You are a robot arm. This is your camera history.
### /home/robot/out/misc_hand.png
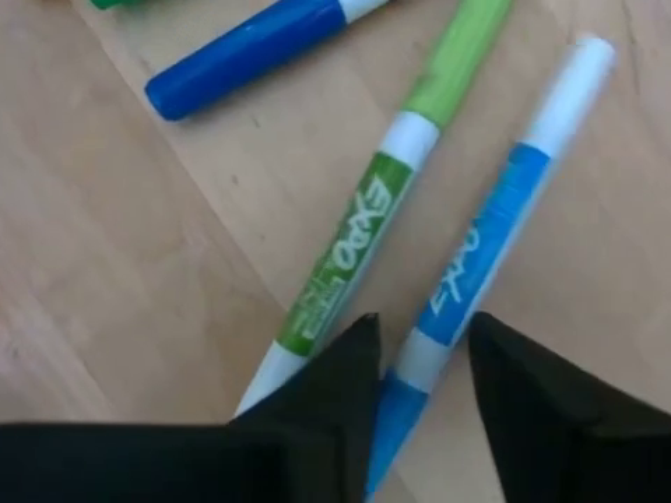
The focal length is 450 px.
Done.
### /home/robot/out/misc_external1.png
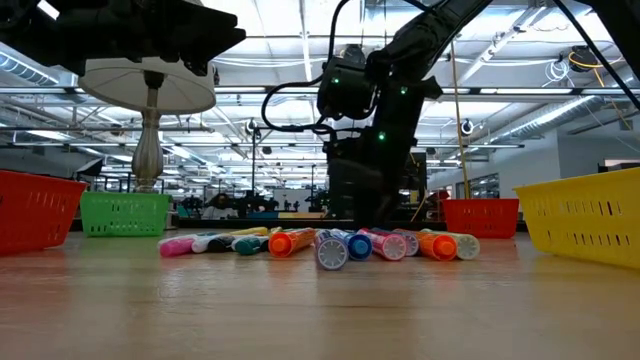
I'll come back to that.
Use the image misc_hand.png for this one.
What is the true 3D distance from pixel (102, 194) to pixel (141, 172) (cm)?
0.9 centimetres
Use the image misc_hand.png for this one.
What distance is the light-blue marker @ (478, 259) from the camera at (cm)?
9.2 centimetres
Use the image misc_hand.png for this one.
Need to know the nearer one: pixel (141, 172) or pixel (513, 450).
pixel (513, 450)
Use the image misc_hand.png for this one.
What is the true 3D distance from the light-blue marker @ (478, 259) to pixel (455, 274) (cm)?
0.6 centimetres
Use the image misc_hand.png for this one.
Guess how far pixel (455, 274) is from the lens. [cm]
9.4 centimetres
